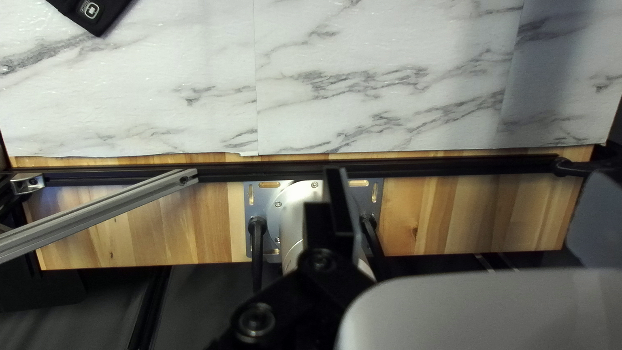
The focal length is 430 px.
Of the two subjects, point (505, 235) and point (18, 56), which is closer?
point (18, 56)

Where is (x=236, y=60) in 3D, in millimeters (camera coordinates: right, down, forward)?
(-86, -132, 486)

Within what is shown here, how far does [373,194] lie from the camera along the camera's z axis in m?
0.585

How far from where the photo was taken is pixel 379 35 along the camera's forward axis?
19.50 inches

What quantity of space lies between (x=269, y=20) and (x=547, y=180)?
43.5 centimetres

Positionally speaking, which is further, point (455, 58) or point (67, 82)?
point (455, 58)

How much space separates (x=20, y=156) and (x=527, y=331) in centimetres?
58.5

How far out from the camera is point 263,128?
20.66 inches

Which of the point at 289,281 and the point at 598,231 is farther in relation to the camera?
the point at 598,231

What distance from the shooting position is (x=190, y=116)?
507mm

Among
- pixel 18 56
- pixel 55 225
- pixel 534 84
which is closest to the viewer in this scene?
pixel 55 225

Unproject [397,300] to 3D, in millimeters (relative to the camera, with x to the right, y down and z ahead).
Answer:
(15, 22, 77)

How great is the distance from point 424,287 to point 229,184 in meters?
0.490

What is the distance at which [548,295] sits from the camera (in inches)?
3.06

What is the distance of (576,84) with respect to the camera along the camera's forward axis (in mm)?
550

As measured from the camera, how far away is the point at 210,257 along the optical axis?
0.602m

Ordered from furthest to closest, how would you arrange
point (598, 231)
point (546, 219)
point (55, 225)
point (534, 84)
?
1. point (546, 219)
2. point (534, 84)
3. point (55, 225)
4. point (598, 231)

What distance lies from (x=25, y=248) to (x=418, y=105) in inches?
18.08

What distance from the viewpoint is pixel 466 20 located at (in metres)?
0.500

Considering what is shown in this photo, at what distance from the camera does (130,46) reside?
0.465m

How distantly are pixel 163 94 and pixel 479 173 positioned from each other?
41.4 centimetres

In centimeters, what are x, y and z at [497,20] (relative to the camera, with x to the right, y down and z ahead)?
(21.3, -17.7, 50.5)
